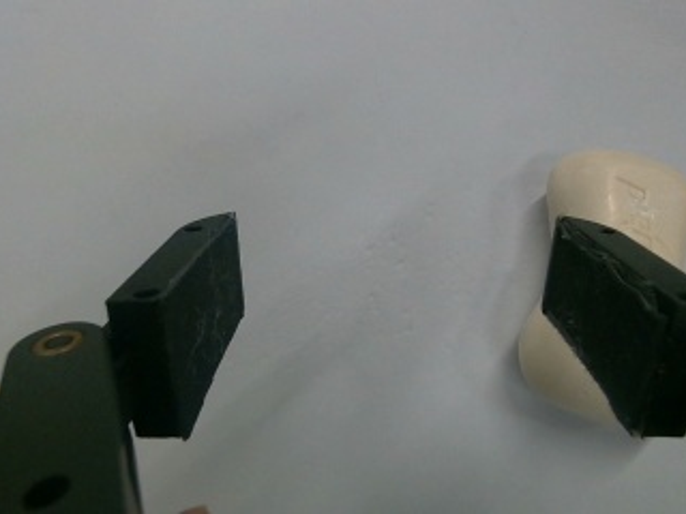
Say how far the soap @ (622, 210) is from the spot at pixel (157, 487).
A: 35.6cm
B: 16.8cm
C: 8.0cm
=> B
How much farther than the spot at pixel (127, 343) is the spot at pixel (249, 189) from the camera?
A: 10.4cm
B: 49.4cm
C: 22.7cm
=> A
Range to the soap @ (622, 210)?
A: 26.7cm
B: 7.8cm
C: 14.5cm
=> C
